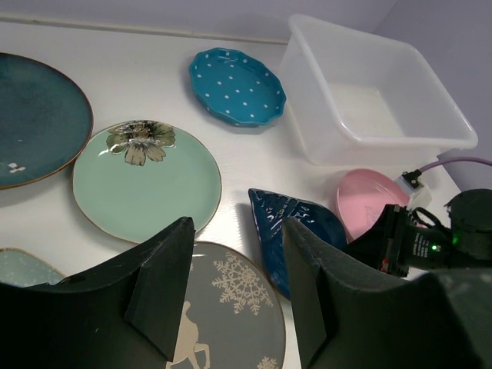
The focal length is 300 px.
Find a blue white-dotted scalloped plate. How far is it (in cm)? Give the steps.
Pixel: (240, 91)
Opposite edges: (191, 64), (282, 113)
Span in the image = sqrt((282 - 191)**2 + (113 - 64)**2) = 103 px
True span ~ 19.7 cm
Depth = focal length * true span / span in the image = 300 * 19.7 / 103 = 57.4 cm
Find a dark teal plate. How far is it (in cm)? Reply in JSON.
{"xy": [44, 109], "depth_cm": 40.6}
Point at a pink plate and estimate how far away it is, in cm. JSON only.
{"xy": [366, 190], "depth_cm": 60.0}
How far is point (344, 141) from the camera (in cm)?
47.7
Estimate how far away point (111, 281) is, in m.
0.070
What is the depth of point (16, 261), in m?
0.322
